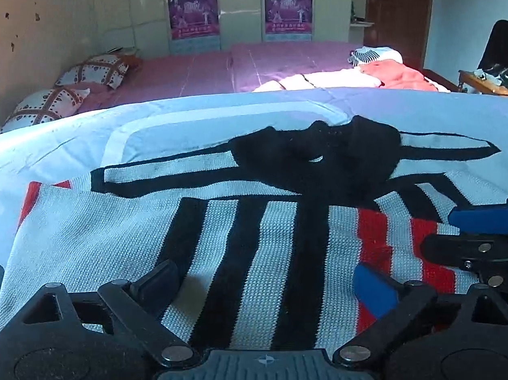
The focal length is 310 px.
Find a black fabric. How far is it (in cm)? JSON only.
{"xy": [301, 305], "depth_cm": 13.3}
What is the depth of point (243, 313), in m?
0.129
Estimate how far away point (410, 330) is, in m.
0.073
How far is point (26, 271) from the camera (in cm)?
14.2
